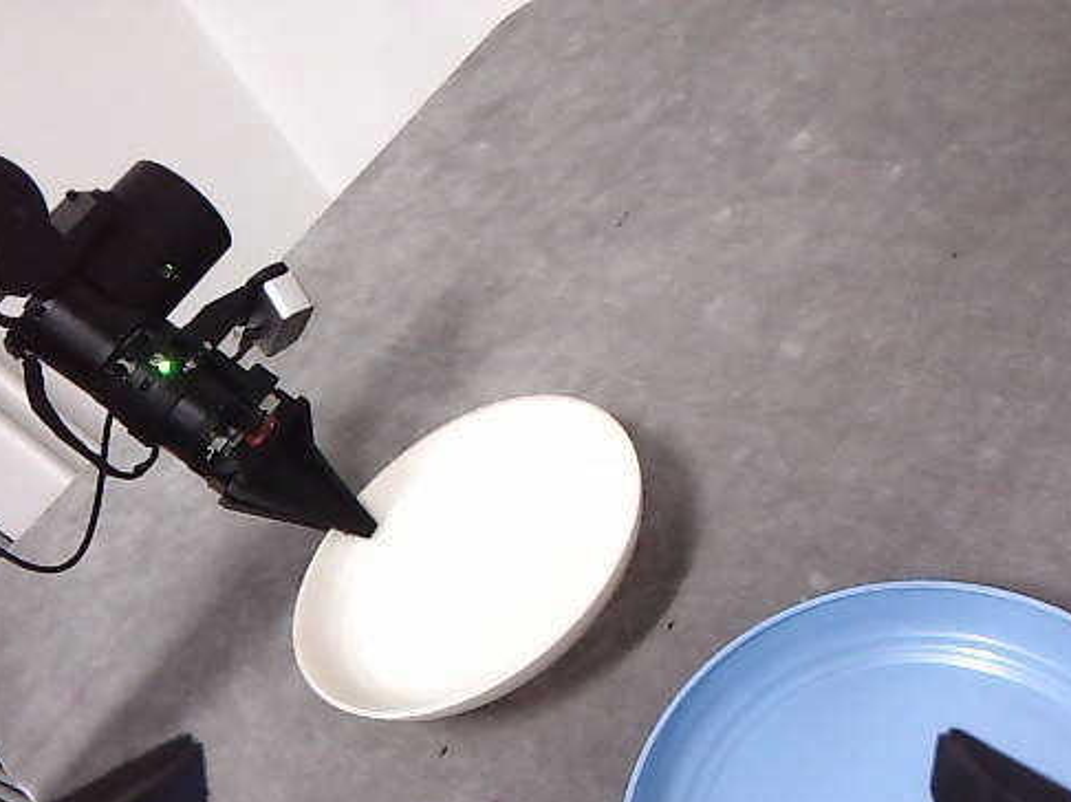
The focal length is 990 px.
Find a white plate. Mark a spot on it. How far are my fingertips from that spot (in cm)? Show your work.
Where the fingertips would meet: pixel (576, 764), depth ~ 12.3 cm
White plate: pixel (494, 560), depth ~ 50.0 cm
Forward = object depth - fingertip depth = 50.0 - 12.3 = 37.7 cm
Right of the fingertips ~ -3.8 cm
Down from the fingertips ~ -1.2 cm
Straight-line distance = sqrt(forward**2 + right**2 + down**2) = sqrt(37.7**2 + (-3.8)**2 + (-1.2)**2) = 37.9 cm
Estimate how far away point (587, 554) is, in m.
0.467
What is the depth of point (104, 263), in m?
0.456
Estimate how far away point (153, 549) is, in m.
0.672
